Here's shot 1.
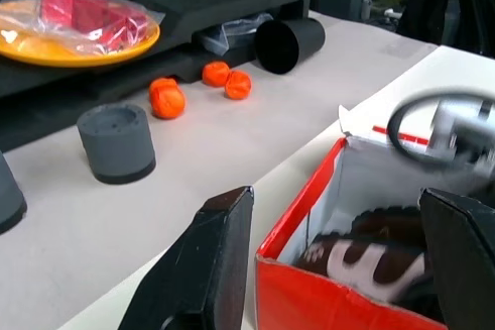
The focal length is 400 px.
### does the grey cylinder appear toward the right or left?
left

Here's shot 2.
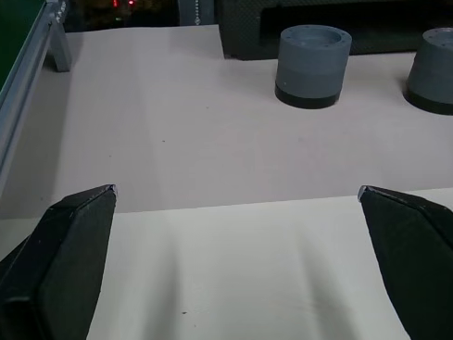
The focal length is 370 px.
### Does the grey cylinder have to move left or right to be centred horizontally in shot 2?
left

